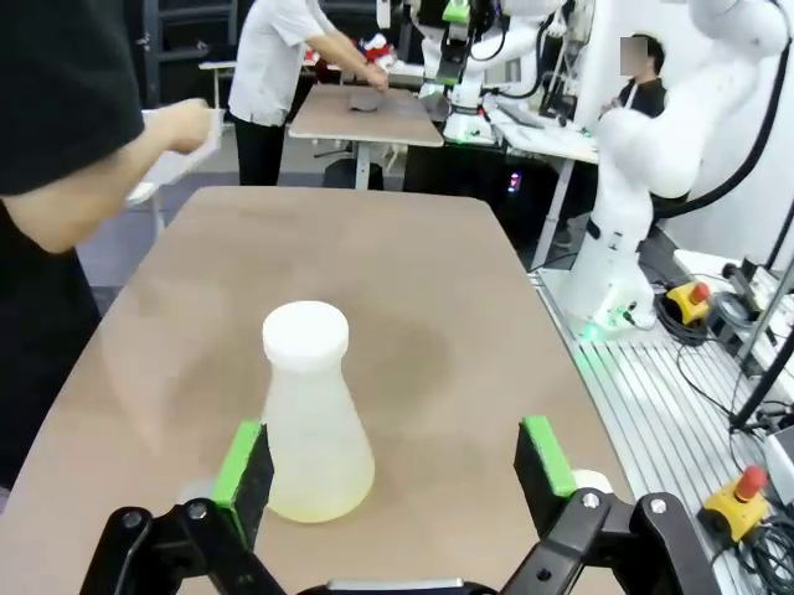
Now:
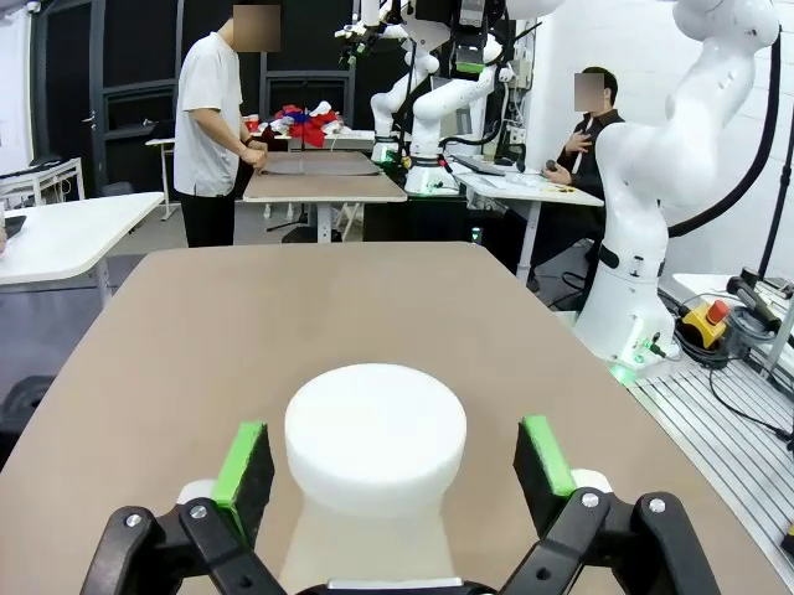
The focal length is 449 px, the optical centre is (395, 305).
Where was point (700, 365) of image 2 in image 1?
[675, 338]
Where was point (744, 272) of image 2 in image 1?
[745, 260]
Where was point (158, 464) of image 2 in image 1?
[198, 358]
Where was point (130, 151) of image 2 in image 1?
[184, 73]
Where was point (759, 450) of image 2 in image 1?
[707, 429]
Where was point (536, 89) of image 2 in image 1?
[593, 44]
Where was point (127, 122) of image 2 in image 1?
[181, 44]
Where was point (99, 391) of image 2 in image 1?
[158, 304]
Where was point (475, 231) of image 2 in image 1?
[514, 177]
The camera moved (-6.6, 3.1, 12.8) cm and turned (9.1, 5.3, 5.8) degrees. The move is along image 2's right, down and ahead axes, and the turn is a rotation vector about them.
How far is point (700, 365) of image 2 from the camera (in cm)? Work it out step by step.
Same point in image 1: (675, 338)
Lens distortion: too large to triangulate
Depth: about 70.9 cm
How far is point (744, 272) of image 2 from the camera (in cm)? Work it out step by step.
Same point in image 1: (745, 260)
Lens distortion: too large to triangulate
Depth: about 91.5 cm
